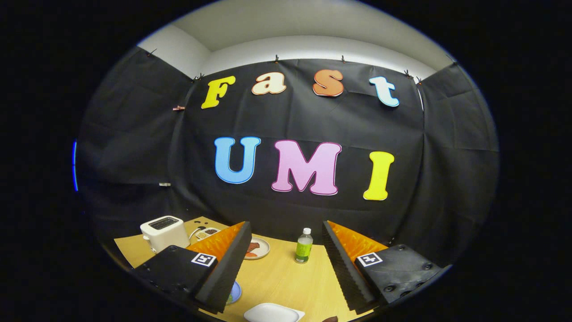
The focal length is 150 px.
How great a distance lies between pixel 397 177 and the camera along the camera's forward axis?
1.926 ft

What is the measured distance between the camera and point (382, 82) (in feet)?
1.87

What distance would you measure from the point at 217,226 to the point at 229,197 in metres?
0.26

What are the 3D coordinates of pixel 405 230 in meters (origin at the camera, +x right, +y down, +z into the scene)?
(0.645, 0.404, 0.548)

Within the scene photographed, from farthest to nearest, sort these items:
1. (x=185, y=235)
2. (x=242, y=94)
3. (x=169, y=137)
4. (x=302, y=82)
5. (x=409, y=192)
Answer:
(x=169, y=137)
(x=242, y=94)
(x=302, y=82)
(x=409, y=192)
(x=185, y=235)

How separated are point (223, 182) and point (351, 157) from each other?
2.438ft

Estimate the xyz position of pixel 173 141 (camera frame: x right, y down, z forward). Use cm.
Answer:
(-94.5, -23.5, 90.1)

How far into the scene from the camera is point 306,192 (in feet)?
2.33

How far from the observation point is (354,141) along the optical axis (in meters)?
0.64

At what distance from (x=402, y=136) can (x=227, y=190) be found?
1048 millimetres

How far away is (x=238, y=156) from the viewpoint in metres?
0.80

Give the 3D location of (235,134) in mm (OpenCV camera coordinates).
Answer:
(-316, -212, 790)

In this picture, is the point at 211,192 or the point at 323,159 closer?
the point at 323,159

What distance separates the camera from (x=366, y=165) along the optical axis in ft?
2.06

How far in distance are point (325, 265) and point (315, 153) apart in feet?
1.93

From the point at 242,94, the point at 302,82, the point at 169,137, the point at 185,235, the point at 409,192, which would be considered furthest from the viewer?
the point at 169,137

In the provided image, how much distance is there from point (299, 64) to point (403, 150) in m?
0.81

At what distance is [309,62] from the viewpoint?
668mm

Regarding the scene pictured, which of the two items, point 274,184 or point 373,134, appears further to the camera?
point 274,184

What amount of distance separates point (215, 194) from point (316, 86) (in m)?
0.97

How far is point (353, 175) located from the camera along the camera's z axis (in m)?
0.65

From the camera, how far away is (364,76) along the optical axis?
0.60 metres

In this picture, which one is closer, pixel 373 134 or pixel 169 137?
pixel 373 134
